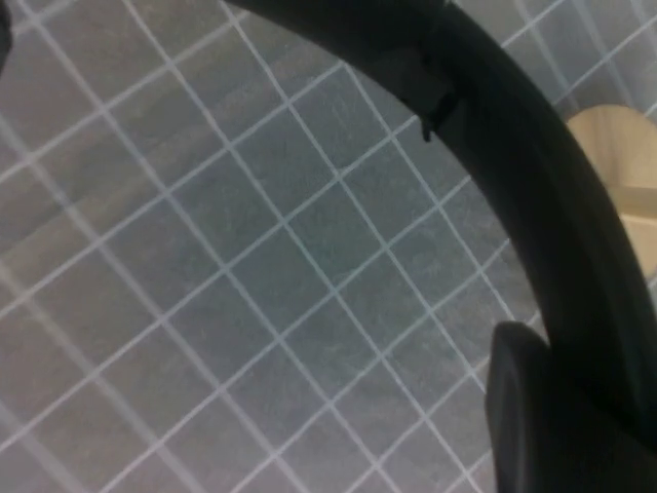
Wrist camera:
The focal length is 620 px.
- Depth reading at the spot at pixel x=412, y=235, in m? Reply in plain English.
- 0.295 m.
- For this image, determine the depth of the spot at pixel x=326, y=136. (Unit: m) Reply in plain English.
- Approximately 0.277 m.
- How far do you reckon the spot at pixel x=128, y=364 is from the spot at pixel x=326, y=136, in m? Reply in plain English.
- Around 0.129 m.
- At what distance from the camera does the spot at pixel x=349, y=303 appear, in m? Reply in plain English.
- 0.285 m from the camera.
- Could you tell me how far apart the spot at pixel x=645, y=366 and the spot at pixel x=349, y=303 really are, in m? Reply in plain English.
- About 0.201 m.
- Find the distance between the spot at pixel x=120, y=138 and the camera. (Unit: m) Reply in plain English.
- Estimated at 0.249 m.
